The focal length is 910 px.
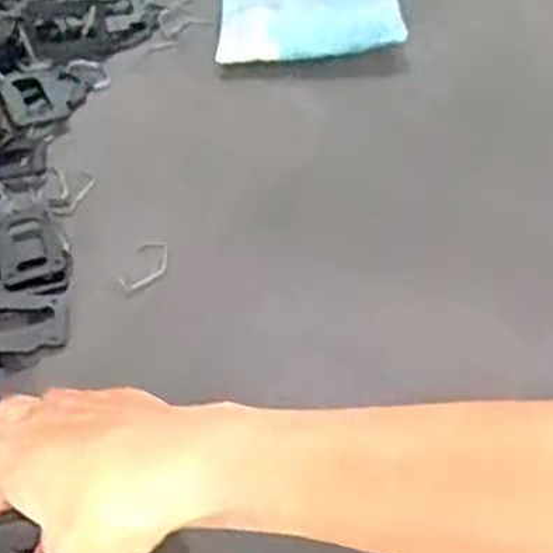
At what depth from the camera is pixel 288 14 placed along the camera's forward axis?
608 mm

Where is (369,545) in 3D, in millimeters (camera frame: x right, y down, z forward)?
(32, 92, 300)

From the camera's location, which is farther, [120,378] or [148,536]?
[120,378]

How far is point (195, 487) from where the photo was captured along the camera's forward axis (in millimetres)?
302

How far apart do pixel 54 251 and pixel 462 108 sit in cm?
26.9

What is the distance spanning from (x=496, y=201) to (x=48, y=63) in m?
0.299

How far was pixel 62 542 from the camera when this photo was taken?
12.25 inches

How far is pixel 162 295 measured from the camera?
1.750ft

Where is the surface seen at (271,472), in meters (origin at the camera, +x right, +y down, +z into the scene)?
(-0.002, 0.066, 0.299)

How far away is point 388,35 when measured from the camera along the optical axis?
1.962ft

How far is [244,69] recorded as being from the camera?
602mm

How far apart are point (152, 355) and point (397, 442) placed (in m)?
0.258

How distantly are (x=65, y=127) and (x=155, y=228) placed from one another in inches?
3.62

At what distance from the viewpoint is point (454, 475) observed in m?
0.289

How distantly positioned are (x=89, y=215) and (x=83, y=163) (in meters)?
0.033

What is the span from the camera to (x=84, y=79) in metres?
0.602

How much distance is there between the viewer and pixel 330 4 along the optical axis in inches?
23.97

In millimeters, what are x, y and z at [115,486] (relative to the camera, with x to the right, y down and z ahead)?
(-55, 72, 306)

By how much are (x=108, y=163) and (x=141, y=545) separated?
0.304 metres

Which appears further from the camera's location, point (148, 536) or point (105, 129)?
point (105, 129)
